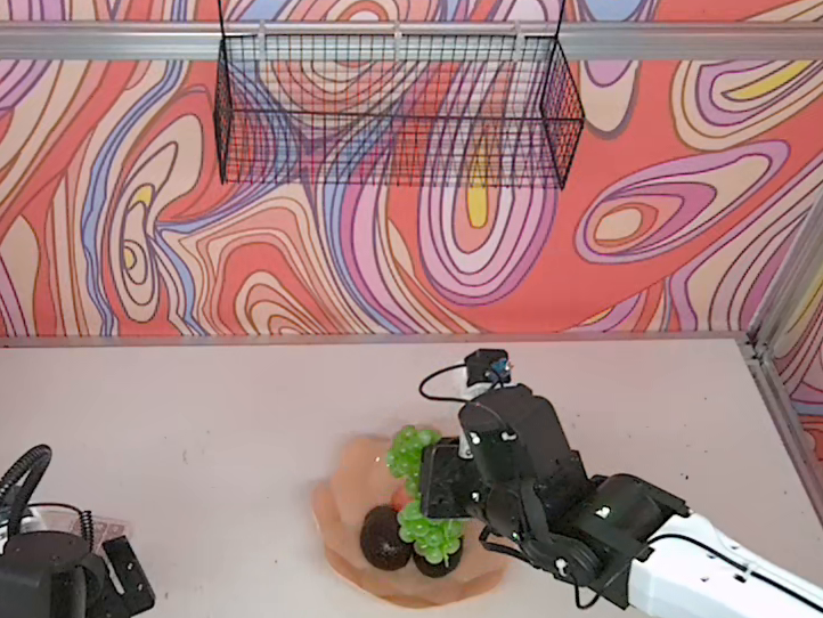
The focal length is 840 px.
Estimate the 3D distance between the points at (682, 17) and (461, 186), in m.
0.313
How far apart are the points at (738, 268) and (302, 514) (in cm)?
72.7
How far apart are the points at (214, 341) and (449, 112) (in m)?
0.484
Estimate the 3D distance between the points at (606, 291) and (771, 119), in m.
0.303
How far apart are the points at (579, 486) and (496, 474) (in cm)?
6.2
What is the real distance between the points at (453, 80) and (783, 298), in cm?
60.1
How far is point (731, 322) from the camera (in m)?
1.288
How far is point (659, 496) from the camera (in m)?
0.580
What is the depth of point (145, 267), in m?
1.179
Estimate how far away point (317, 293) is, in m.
1.227
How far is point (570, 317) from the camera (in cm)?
126.7
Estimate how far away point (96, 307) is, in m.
1.224
